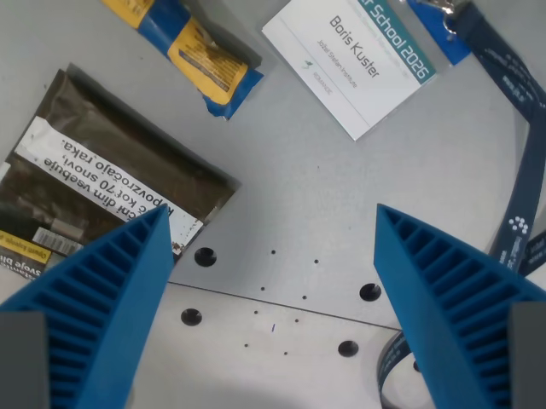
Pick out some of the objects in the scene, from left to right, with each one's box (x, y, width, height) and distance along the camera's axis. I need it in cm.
- brown tobacco pouch: [0, 68, 235, 192]; 37.8 cm
- yellow blue snack bar: [102, 0, 161, 118]; 32.9 cm
- dark blue lanyard: [377, 3, 169, 406]; 39.9 cm

